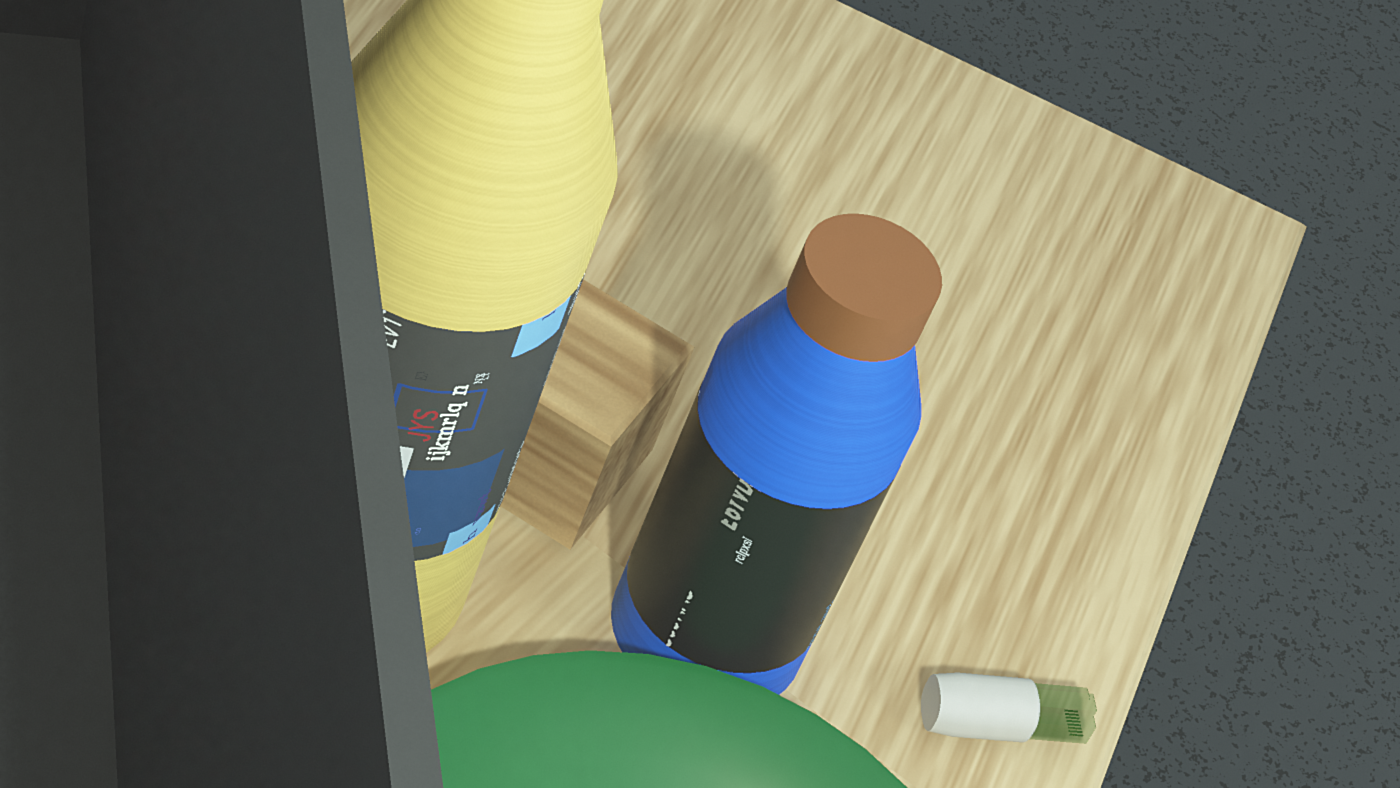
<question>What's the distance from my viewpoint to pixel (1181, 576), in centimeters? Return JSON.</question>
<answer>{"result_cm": 189.2}</answer>
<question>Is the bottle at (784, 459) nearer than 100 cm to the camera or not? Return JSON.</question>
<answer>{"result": true}</answer>
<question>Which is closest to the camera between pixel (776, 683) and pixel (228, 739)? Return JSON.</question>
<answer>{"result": "pixel (228, 739)"}</answer>
